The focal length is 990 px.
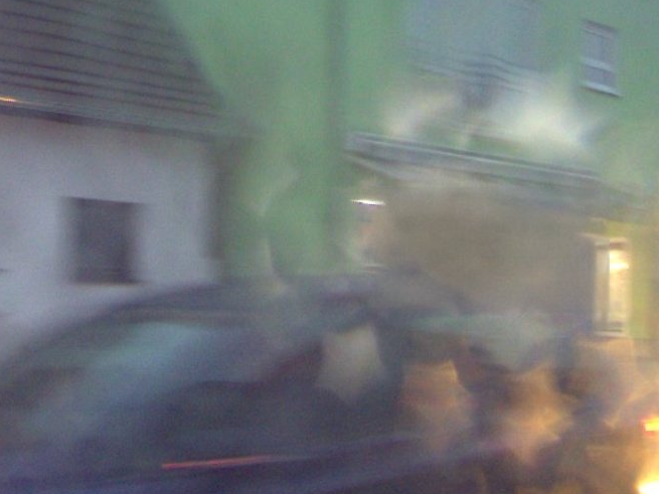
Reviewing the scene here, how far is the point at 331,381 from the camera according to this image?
3671 millimetres

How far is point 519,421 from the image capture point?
12.9 ft

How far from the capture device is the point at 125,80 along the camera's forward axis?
12.5 meters

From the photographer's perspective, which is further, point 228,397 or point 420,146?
point 420,146

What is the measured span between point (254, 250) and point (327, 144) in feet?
5.40

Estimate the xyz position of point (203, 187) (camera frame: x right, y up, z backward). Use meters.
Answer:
(-1.74, 0.79, -13.54)

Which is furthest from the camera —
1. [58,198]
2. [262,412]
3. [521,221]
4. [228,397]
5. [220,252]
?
[521,221]

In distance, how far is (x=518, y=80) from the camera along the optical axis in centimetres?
1626

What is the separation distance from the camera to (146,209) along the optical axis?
494 inches

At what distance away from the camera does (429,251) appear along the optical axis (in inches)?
584

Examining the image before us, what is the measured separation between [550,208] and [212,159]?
6050 millimetres

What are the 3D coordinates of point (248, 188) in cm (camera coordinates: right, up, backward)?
(-112, 76, -1340)

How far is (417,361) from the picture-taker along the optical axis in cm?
358

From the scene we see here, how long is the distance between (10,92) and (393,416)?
8403 millimetres

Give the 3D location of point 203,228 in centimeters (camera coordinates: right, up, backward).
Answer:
(-174, 24, -1349)

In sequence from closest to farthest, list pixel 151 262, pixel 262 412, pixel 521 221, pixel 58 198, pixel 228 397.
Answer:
pixel 262 412
pixel 228 397
pixel 58 198
pixel 151 262
pixel 521 221

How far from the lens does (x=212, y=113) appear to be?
13.1m

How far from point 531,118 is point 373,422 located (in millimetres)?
13363

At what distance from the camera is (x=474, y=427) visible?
366cm

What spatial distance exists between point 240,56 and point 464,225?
13.9ft

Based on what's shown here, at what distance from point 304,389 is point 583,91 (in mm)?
15005

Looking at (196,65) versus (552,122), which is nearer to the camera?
(196,65)

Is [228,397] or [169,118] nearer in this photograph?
[228,397]
